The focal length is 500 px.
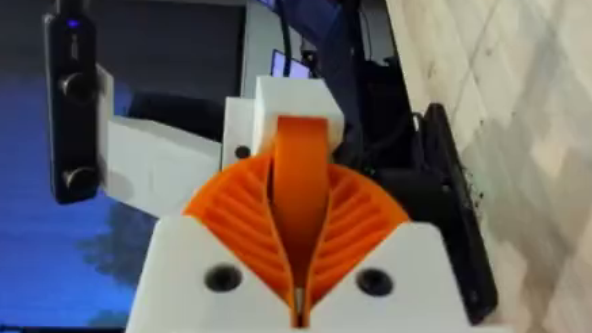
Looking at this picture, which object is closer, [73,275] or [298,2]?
[298,2]

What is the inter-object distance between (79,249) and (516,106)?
6.531 feet

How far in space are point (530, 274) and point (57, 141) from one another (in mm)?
307

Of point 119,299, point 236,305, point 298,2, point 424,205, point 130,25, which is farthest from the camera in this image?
point 130,25

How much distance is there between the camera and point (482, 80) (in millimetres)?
397

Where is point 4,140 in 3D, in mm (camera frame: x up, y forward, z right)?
(117, 2152, -1287)

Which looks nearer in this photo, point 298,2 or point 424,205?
point 424,205

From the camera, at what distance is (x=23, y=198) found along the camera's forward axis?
2.057m

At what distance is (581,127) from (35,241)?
83.49 inches

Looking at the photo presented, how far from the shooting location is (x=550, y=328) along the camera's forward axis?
0.303 meters

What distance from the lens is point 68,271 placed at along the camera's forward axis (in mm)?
1963

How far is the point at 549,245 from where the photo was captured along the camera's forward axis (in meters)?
0.306

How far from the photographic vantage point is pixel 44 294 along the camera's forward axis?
191.4 centimetres

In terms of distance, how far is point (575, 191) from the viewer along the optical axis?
28.5cm

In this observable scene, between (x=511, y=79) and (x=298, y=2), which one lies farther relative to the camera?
(x=298, y=2)

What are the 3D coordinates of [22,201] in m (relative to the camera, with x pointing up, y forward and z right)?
(-0.144, 2.050, -1.143)

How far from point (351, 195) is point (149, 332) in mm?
79

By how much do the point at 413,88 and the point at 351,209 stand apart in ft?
1.413

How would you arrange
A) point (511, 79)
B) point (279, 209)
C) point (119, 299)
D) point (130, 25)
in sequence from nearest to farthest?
point (279, 209), point (511, 79), point (119, 299), point (130, 25)

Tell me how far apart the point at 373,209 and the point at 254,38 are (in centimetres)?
267.1

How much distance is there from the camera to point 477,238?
0.388 m

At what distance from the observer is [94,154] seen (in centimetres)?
30.7

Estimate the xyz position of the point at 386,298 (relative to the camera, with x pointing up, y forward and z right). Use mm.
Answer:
(-33, 127, 23)
